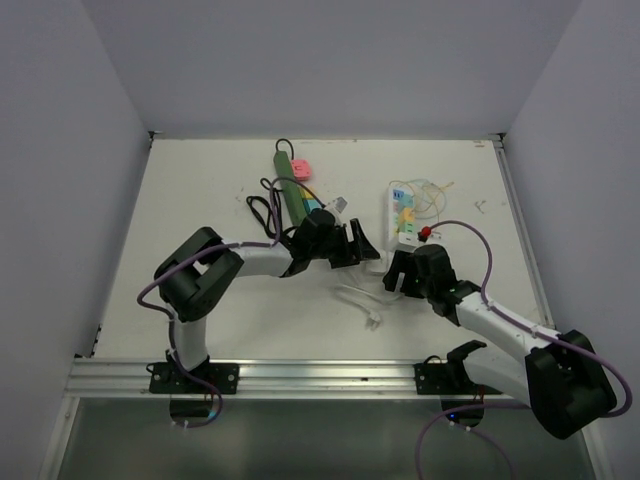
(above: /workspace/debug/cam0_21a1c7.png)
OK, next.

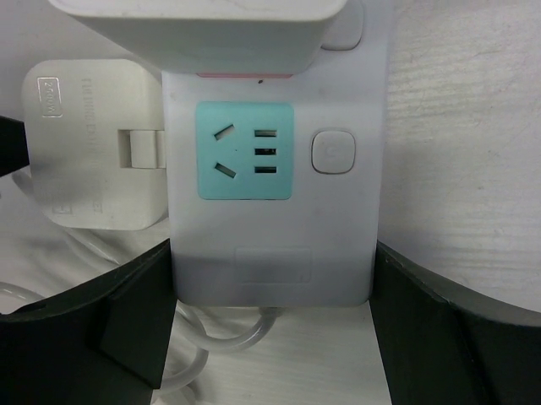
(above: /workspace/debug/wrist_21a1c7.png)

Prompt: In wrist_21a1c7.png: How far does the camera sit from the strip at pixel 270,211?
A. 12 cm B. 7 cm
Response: A

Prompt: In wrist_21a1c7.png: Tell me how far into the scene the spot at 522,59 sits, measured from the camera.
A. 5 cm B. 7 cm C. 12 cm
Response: C

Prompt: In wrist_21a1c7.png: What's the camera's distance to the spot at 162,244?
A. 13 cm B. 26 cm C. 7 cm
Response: A

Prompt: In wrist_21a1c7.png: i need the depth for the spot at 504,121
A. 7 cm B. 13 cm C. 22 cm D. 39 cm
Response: B

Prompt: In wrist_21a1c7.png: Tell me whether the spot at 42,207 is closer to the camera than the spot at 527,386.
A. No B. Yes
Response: A

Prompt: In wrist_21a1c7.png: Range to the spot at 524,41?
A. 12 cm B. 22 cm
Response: A

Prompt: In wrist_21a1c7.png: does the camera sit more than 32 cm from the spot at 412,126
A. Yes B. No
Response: B

